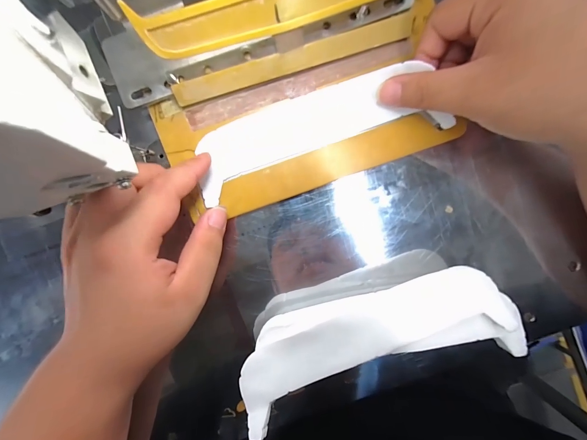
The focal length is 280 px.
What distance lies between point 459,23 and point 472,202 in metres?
0.129

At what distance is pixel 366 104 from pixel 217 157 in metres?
0.121

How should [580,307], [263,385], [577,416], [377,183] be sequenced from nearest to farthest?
[263,385], [377,183], [580,307], [577,416]

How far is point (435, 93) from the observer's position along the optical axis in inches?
6.99

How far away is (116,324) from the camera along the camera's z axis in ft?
0.512

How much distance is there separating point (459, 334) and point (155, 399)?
0.932ft

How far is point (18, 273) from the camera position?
0.229 meters

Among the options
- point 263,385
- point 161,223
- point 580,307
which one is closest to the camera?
point 161,223

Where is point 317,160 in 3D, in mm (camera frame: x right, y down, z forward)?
(19, -47, 218)

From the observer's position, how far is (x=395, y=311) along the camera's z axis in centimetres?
19.4

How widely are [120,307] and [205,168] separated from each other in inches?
3.84

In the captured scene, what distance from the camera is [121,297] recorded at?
15.4 cm

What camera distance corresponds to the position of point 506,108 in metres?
0.159

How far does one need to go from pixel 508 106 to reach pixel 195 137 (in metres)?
0.205

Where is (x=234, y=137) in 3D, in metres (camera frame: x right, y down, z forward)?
(-0.045, -0.063, 0.213)

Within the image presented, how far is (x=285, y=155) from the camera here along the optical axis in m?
0.219

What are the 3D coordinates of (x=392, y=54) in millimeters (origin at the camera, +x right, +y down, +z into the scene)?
(75, -126, 211)

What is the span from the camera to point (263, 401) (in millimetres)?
195

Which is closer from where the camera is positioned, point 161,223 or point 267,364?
point 161,223

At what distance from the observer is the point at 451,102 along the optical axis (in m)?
0.174

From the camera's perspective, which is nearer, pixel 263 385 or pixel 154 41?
pixel 154 41

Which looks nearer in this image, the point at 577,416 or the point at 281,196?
the point at 281,196

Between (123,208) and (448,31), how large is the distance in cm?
22.3
